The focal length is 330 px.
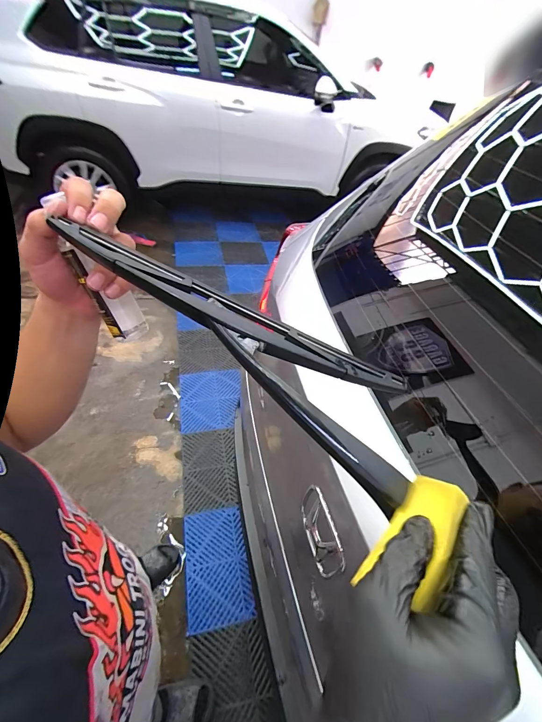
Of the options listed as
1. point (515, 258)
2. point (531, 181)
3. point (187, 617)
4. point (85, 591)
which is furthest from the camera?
point (187, 617)

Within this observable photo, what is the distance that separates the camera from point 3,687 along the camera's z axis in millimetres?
176

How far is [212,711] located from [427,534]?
132.3 cm

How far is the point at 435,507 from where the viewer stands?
215 millimetres

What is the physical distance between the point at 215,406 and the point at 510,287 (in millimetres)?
1444

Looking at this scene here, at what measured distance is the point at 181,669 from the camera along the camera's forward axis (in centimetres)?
110.3

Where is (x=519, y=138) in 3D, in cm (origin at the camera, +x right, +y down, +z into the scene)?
(48.0, -43.0, 64.0)

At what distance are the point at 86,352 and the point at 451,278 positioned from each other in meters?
1.13

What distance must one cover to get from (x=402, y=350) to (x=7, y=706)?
143.8 centimetres

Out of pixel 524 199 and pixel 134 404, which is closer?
pixel 524 199

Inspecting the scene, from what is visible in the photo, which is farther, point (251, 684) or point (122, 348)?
point (122, 348)

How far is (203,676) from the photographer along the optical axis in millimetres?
1092

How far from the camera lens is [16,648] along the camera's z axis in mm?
194

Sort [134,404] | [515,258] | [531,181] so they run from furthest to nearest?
[134,404] → [515,258] → [531,181]

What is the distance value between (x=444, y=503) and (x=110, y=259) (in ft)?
0.93

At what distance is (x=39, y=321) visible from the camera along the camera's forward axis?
13.69 inches

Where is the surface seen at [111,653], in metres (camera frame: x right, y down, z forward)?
(-0.136, 0.251, 0.284)

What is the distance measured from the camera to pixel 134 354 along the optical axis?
2.13 metres

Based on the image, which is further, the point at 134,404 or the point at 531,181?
the point at 134,404

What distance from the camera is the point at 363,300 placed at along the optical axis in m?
1.28

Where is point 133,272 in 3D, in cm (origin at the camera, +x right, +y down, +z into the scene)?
(-10.1, -6.5, 24.3)

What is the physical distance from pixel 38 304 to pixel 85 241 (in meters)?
0.14

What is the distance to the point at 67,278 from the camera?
301mm
